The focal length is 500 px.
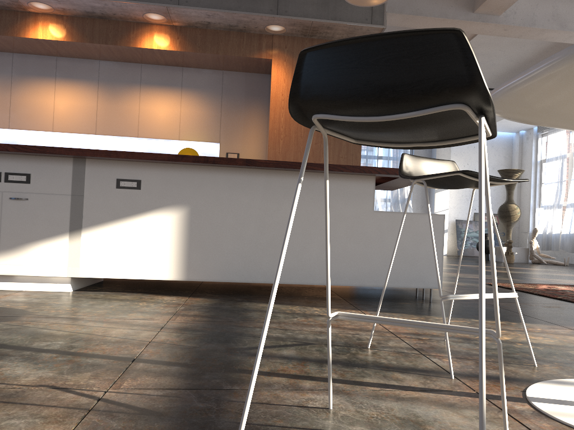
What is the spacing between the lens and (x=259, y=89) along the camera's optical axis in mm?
6158

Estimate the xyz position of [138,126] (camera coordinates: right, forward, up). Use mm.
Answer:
(-2046, 5973, 1193)

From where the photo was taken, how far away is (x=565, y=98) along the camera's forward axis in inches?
53.4

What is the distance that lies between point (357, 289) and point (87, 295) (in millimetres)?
2180

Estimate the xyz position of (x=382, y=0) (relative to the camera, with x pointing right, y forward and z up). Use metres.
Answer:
(0.68, 4.57, 2.08)

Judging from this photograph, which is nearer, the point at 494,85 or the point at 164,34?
the point at 164,34

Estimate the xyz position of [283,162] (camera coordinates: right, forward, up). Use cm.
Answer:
(-17, 340, 44)

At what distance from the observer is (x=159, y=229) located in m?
3.41

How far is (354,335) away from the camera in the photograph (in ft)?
7.70

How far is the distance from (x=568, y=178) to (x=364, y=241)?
12.1 metres

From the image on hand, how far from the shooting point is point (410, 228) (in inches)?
143

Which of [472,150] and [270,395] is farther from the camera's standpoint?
[472,150]

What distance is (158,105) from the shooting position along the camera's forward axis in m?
6.01

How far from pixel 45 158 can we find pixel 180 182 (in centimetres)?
89

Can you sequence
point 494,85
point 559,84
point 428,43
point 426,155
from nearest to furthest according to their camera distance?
point 428,43 → point 559,84 → point 494,85 → point 426,155

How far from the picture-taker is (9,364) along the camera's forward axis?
1611 mm

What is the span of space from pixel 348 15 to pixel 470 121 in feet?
15.5

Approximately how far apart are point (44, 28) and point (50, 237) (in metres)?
3.19

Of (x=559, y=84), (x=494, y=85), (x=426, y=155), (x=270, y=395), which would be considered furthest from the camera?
(x=426, y=155)

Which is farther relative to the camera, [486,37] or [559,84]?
[486,37]

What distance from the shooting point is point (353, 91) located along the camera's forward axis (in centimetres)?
92

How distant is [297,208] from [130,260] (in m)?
1.20

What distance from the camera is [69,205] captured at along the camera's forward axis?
11.0ft
